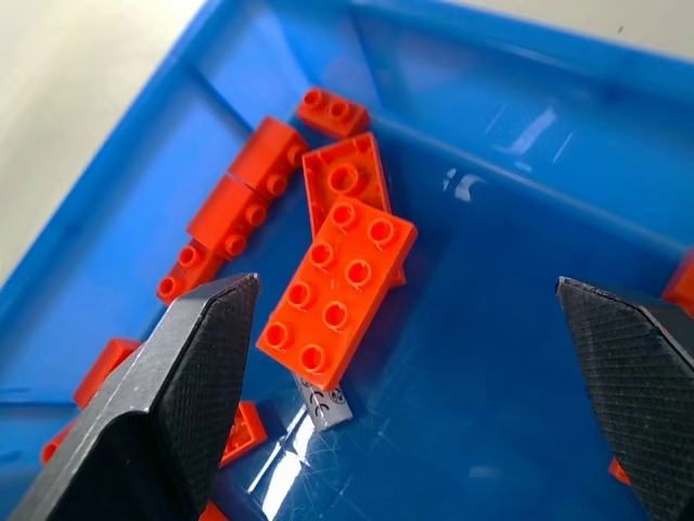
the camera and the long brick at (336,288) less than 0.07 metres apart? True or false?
False.
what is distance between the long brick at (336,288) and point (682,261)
10.2 centimetres.
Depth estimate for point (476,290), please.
14.4 centimetres.
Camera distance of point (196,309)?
7.4 centimetres.
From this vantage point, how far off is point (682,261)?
12.2 centimetres.
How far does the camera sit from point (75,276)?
16.7 centimetres.
